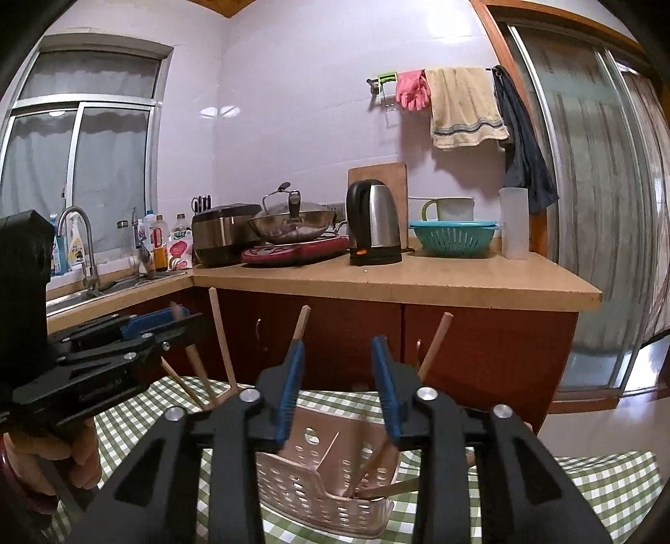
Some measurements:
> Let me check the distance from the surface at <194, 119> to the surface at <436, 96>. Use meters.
1.427 meters
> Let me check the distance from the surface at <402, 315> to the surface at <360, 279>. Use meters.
0.112 meters
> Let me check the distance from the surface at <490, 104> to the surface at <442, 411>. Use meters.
1.013 meters
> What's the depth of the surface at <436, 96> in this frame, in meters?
0.707 meters
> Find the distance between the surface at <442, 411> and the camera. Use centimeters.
6.8 centimeters
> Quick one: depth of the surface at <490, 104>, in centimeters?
62.5 centimeters
